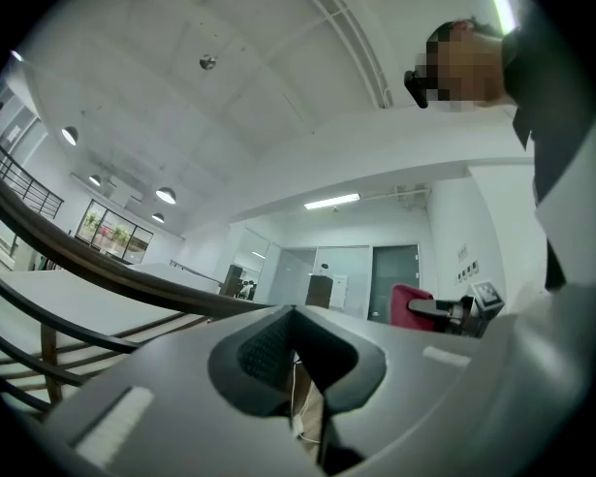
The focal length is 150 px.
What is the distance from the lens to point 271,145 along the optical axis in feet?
8.50

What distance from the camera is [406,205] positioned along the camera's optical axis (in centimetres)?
253.8

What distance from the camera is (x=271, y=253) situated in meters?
3.86

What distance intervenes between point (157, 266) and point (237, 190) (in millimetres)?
2027

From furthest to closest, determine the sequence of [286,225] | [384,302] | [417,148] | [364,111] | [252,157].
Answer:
[286,225], [252,157], [384,302], [364,111], [417,148]

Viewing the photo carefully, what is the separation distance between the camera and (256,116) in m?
2.06

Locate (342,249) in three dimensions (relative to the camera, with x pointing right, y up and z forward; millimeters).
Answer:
(952, -239, 3070)

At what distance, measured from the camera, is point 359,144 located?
1341 millimetres

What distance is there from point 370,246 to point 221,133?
3.74 m

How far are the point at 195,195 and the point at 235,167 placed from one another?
2263 millimetres

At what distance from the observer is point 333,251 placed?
3160 mm

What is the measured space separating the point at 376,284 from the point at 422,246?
1059 millimetres

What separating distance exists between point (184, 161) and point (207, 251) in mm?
2472

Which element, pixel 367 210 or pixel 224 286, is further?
pixel 367 210

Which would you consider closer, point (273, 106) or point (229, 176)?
point (273, 106)

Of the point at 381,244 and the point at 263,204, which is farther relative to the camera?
the point at 381,244

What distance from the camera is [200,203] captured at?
4.53m

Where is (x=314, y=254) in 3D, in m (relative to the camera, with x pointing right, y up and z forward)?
(0.390, -0.380, 3.459)

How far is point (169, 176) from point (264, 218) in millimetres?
3418

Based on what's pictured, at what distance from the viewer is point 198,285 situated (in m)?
1.51

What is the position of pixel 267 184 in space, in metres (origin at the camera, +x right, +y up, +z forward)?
(-0.440, 0.794, 2.063)

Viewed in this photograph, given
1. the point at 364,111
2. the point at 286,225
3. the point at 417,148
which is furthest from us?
the point at 286,225

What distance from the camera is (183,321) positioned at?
1.26m
